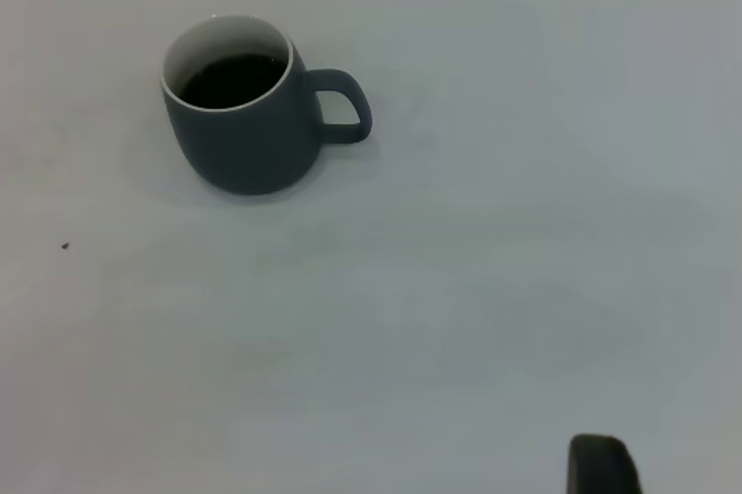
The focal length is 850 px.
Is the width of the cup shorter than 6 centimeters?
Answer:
No
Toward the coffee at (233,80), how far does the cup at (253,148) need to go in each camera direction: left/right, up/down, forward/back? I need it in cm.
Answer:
2 centimeters to the left; 5 centimeters up; 4 centimeters forward
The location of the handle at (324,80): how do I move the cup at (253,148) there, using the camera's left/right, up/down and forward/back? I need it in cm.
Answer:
4 centimeters to the right; 5 centimeters up; 3 centimeters forward
